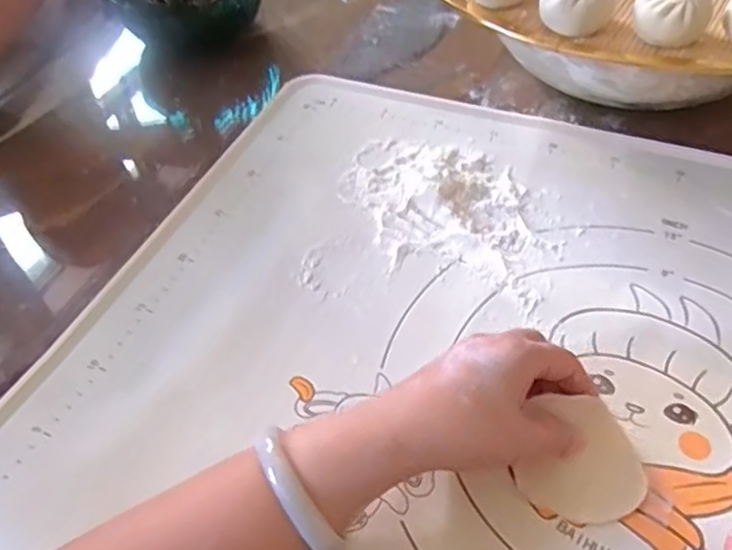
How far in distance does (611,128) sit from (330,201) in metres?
0.246

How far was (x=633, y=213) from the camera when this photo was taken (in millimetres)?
486

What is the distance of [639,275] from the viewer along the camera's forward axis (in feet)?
1.459

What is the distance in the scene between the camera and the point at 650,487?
0.352 meters

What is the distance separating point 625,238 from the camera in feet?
1.540

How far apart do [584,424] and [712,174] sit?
0.262m

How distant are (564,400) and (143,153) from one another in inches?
15.95

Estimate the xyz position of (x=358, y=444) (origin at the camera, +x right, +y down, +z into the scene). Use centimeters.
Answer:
(-0.3, 7.5, 29.5)

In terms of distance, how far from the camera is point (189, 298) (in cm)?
46.2

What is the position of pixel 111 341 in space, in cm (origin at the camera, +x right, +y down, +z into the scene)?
(-16.7, 4.3, 43.8)

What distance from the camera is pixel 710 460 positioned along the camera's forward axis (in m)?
0.361

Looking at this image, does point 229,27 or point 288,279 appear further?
point 229,27

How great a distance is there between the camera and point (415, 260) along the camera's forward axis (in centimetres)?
46.5

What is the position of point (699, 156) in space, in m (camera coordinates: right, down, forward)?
(0.261, -0.093, 0.514)

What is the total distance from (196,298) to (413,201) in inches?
6.84

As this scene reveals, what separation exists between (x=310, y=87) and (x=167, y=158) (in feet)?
0.472

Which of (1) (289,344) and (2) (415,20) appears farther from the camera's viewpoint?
(2) (415,20)

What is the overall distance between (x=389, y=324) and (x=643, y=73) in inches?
10.85

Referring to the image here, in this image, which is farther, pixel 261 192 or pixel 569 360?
pixel 261 192

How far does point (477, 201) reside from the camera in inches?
19.52

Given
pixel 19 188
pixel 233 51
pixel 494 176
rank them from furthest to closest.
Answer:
pixel 233 51 > pixel 19 188 > pixel 494 176

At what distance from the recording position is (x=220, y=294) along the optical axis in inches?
18.07

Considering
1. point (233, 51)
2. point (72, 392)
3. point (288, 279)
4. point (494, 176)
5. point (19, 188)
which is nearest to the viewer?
point (72, 392)
